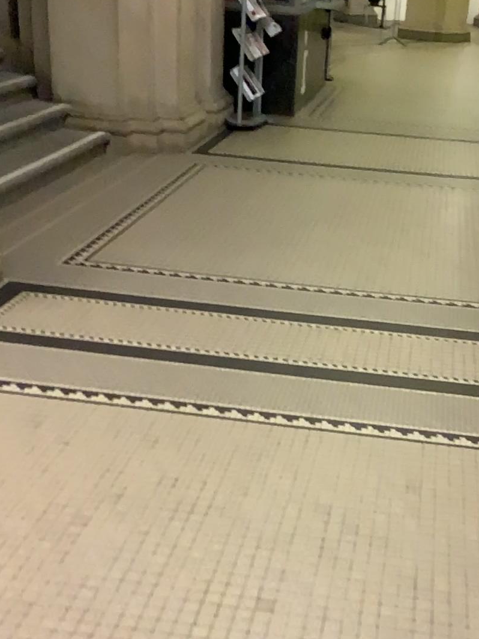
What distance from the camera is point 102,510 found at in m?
2.69

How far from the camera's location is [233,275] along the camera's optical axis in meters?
4.73

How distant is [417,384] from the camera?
11.8 feet

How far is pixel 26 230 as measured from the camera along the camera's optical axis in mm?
5139

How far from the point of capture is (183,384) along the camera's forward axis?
3525mm

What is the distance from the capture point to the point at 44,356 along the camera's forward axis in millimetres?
3714

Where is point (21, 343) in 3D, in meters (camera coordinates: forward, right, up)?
(3.83, -0.85, -0.10)

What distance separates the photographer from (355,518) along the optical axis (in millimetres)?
2683

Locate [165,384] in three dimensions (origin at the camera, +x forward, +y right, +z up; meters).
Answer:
(3.52, -0.27, -0.24)

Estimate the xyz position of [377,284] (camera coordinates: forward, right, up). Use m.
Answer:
(4.69, 0.68, 0.17)

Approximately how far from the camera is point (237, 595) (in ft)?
7.68

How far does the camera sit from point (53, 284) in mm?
4496
